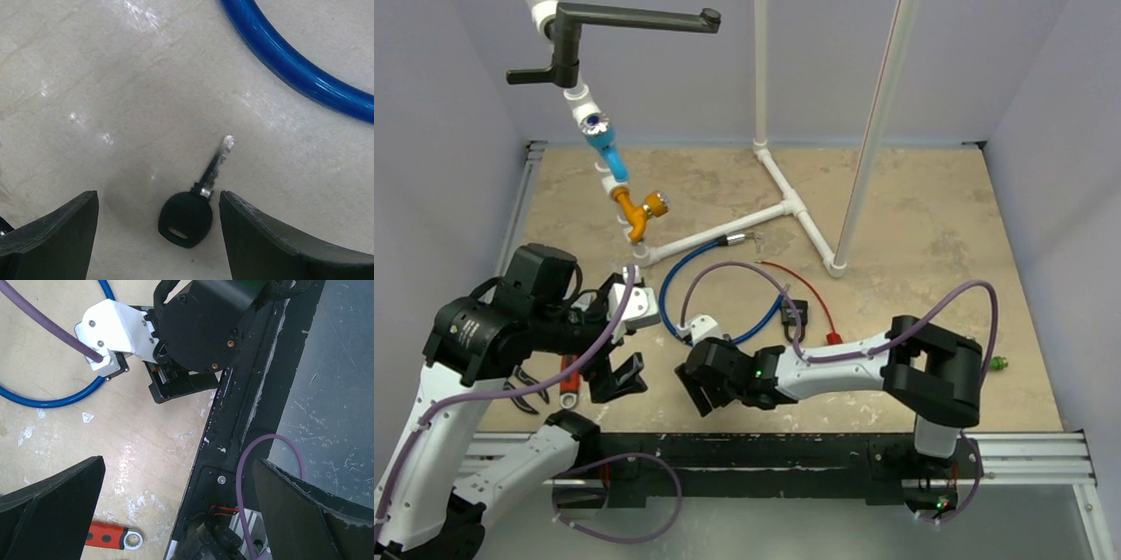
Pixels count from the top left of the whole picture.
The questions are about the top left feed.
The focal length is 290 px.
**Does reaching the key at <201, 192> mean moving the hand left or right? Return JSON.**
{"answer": "right"}

